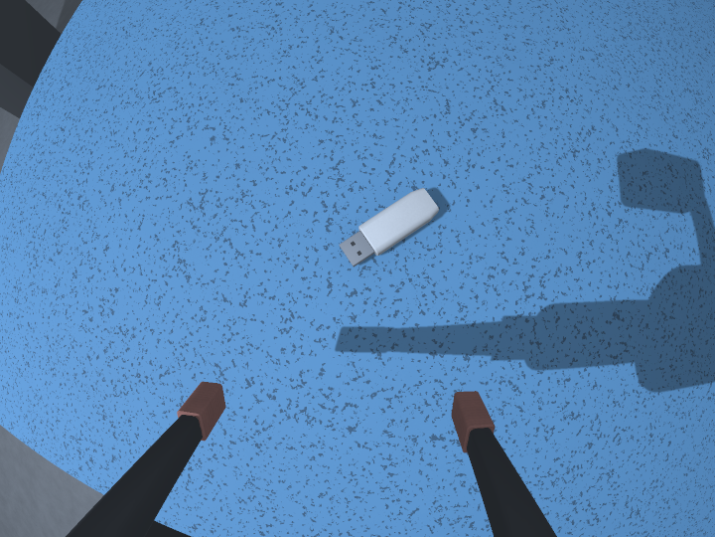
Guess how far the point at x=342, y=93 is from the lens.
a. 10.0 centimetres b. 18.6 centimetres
b
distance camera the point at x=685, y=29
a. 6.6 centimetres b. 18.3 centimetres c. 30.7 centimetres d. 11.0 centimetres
b
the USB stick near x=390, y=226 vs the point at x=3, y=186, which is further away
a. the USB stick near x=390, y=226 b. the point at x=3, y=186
b
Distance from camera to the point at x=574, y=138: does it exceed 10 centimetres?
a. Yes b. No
a
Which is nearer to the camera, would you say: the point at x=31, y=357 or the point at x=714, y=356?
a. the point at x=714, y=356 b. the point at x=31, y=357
a
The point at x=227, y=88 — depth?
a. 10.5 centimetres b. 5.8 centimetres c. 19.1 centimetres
c
